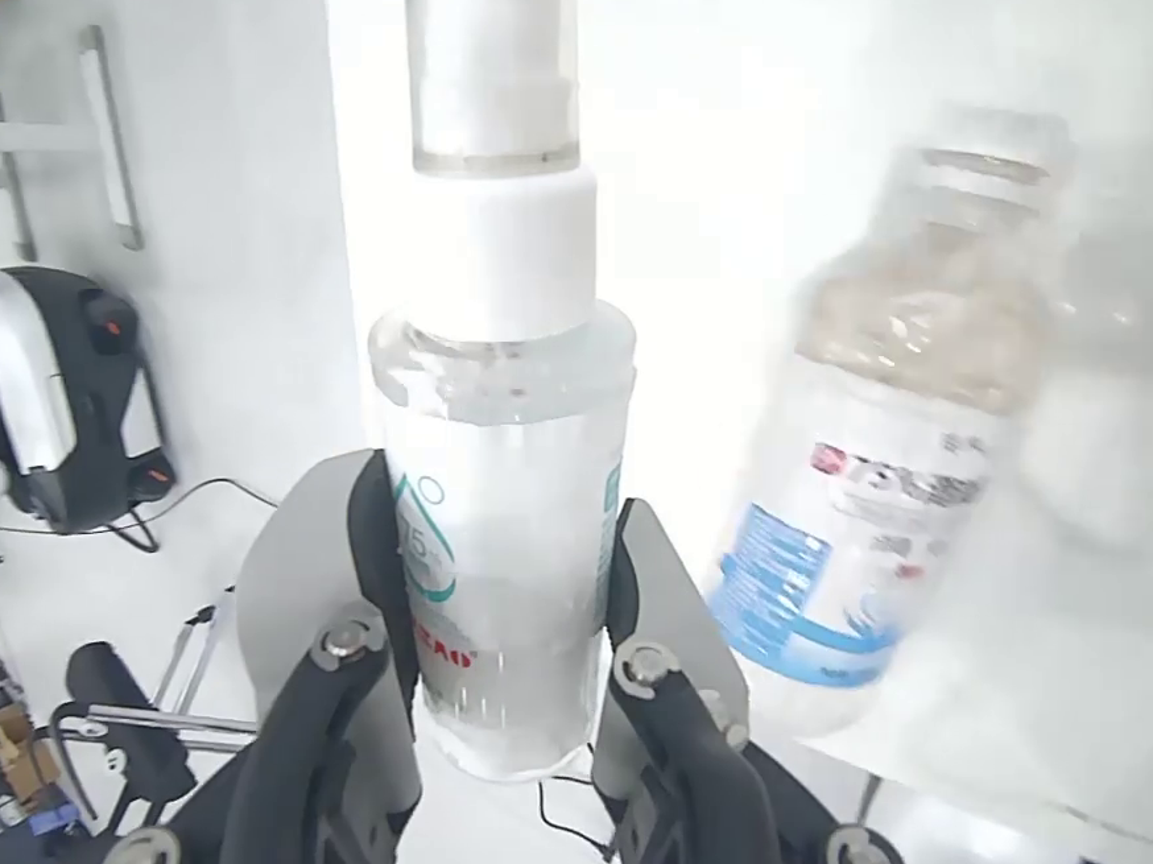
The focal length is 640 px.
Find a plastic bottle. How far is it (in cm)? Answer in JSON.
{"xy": [880, 450], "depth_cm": 15.8}
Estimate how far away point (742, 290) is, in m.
0.220
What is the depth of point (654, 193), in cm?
22.6
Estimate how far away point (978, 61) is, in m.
0.162
